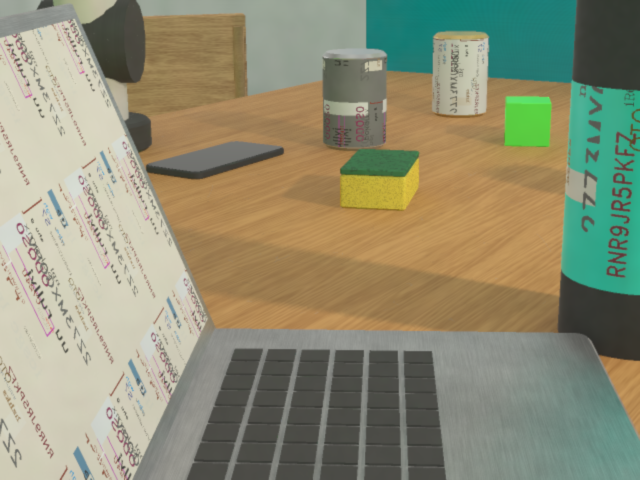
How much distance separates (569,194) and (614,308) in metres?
0.071

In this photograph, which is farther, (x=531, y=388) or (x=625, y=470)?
(x=531, y=388)

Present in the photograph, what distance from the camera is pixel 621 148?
56.5 centimetres

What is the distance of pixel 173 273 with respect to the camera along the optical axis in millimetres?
575

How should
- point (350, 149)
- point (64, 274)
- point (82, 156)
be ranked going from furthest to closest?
point (350, 149) > point (82, 156) > point (64, 274)

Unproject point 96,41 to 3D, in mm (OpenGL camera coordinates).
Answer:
(-246, 218, -1134)

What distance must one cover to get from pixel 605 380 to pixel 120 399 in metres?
0.254

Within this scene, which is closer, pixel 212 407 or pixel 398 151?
pixel 212 407

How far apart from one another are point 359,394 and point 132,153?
18.7 cm

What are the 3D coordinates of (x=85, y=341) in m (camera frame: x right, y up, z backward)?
(-0.098, -0.042, -0.430)

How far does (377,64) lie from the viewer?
116.4 cm

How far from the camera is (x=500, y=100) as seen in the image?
154.3cm

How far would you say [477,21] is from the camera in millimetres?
1782

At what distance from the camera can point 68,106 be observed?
1.664ft

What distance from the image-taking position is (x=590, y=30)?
0.567 m

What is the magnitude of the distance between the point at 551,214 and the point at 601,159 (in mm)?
337

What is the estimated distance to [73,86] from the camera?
52.4 cm

